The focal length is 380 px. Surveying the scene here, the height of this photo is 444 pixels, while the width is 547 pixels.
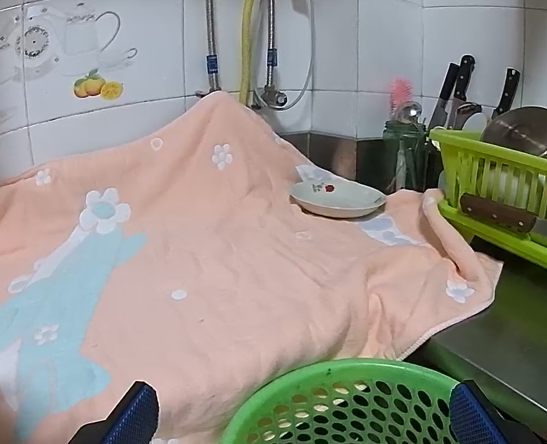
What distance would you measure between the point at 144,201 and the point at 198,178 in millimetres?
112

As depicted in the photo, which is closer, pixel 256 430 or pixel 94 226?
pixel 256 430

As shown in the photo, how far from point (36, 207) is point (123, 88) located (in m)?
0.281

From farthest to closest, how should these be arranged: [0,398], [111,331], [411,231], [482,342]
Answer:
[411,231] > [111,331] > [482,342] > [0,398]

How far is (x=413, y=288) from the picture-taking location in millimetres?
426

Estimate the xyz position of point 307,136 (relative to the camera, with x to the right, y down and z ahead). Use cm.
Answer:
(8.2, -21.4, 91.6)

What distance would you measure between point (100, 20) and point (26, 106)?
8.43 inches

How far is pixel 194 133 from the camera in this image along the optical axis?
0.714 m

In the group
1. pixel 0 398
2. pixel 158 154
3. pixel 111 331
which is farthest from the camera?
pixel 158 154

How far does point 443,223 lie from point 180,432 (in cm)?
43.9

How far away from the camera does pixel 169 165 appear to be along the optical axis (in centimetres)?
70.6

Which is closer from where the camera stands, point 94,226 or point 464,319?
point 464,319

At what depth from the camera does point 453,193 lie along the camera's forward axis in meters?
0.535

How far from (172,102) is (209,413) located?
62.7cm

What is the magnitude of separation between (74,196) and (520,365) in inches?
29.06

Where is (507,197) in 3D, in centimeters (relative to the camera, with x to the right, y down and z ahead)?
(32.1, -4.5, 45.1)

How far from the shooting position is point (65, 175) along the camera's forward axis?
632mm

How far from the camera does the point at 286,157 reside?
77.5 cm

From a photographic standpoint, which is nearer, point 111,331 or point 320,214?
point 111,331

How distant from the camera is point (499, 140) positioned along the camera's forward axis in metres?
0.514

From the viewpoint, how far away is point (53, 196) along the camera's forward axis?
0.619m

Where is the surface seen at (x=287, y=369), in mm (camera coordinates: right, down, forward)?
(13, 141, 343)

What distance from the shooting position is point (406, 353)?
0.358m
